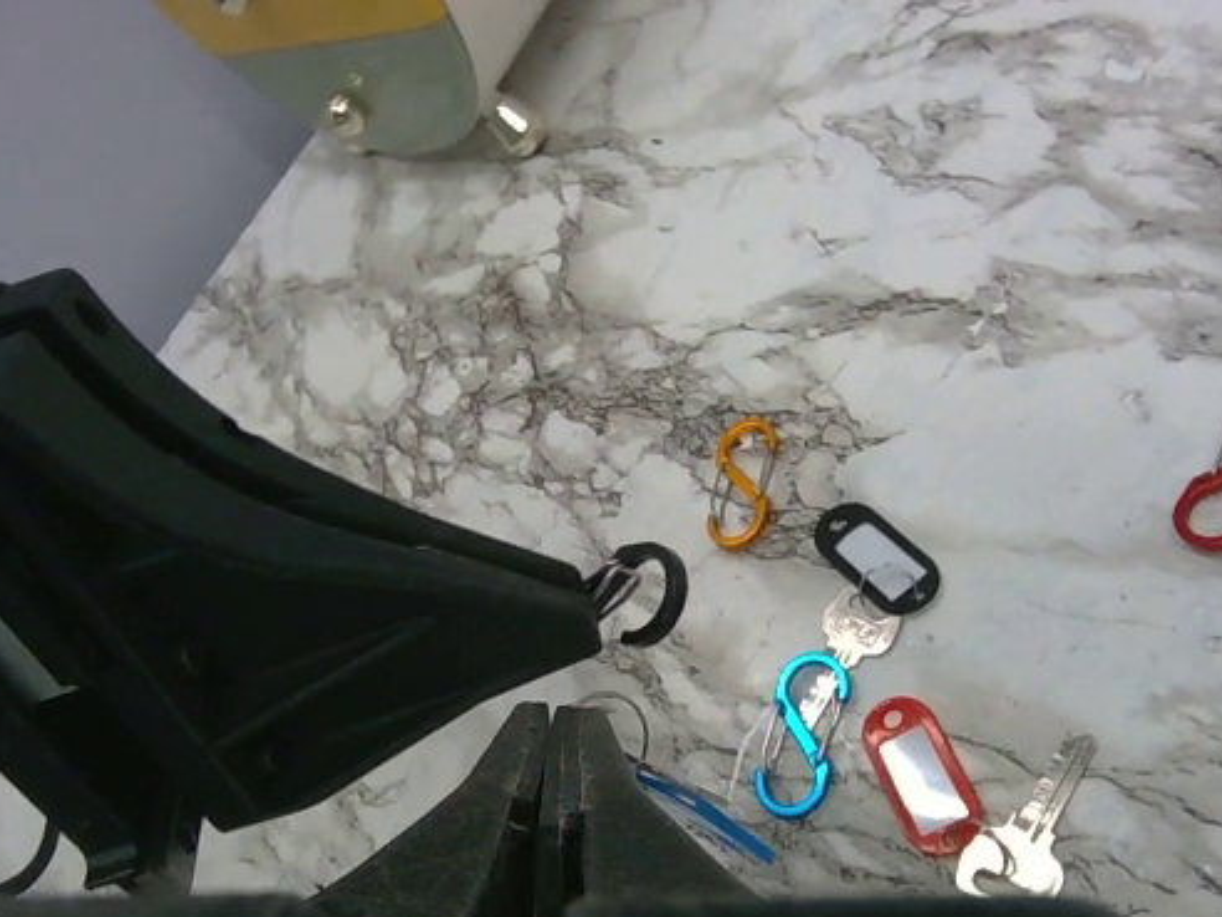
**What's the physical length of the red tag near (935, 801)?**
approx. 0.048 meters

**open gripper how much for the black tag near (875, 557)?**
approx. 0.022 meters

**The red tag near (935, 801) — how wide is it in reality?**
approx. 0.021 meters

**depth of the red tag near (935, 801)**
approx. 0.271 meters

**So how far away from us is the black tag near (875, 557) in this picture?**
approx. 0.310 meters

